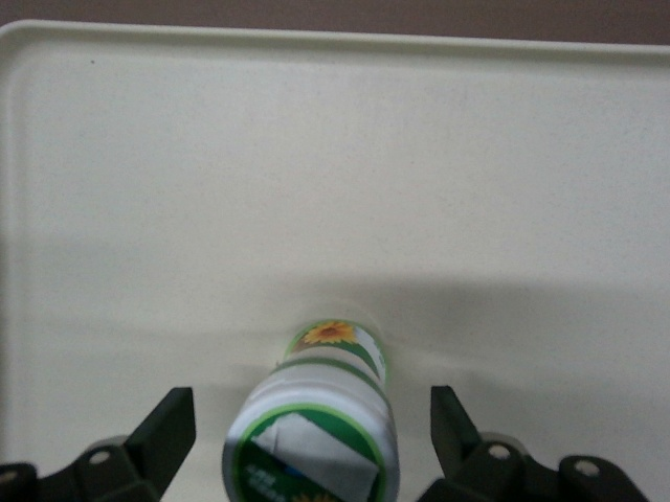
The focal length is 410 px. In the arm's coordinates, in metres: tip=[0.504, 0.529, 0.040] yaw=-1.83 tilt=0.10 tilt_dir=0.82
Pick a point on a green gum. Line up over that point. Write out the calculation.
Green gum: pixel (327, 418)
Spot straight below the gripper: (314, 390)
Error right in the image ≈ 0.010 m
Error up in the image ≈ 0.007 m (measured parallel to the ground, though from here the point appears below the landing spot)
Image right, in the arm's axes = (cos(yaw), sin(yaw)) = (cos(-1.83), sin(-1.83)) = (-0.256, -0.967)
Image up, in the arm's axes = (-sin(yaw), cos(yaw)) = (0.967, -0.256)
Move = error right · image right + error up · image up = 0.010 · (-0.256, -0.967) + 0.007 · (0.967, -0.256) = (0.004, -0.011) m
Goal = tip + move = (0.504, 0.529) + (0.004, -0.011) = (0.508, 0.518) m
Distance to move = √(0.004² + (-0.011)²) = 0.012 m
Already lined up (within 0.02 m)? 0.012 < 0.02, so yes
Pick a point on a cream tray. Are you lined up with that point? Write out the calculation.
Cream tray: pixel (157, 157)
Spot straight below the gripper: (314, 390)
Error right in the image ≈ -0.084 m
Error up in the image ≈ 0.098 m
Image right, in the arm's axes = (cos(yaw), sin(yaw)) = (cos(-1.83), sin(-1.83)) = (-0.256, -0.967)
Image up, in the arm's axes = (-sin(yaw), cos(yaw)) = (0.967, -0.256)
Move = error right · image right + error up · image up = -0.084 · (-0.256, -0.967) + 0.098 · (0.967, -0.256) = (0.116, 0.056) m
Goal = tip + move = (0.504, 0.529) + (0.116, 0.056) = (0.620, 0.585) m
Distance to move = √(0.116² + 0.056²) = 0.129 m
Lined up (within 0.02 m)? 0.129 ≥ 0.02, so no
